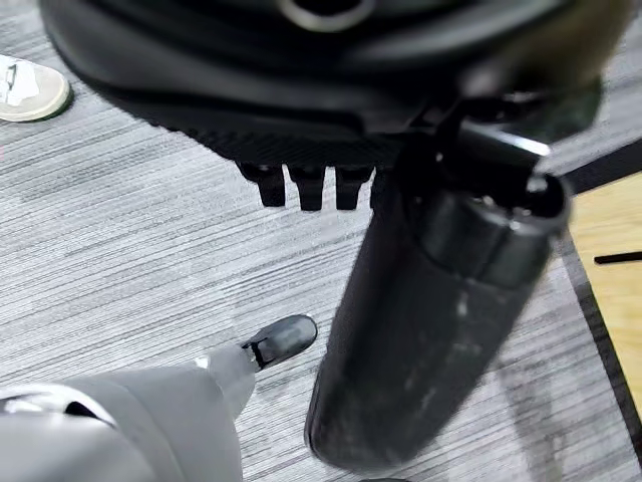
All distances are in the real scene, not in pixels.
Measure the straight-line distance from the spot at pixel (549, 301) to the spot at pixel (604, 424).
Roughly 26 cm

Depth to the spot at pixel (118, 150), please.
Roughly 61 cm

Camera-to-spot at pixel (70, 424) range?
Roughly 14 cm

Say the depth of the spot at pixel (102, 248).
Roughly 59 cm

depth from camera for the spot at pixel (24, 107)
Roughly 61 cm

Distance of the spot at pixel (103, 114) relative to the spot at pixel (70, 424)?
Roughly 68 cm

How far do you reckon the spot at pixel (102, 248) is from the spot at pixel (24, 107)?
Roughly 34 cm

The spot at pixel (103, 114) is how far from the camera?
Roughly 62 cm

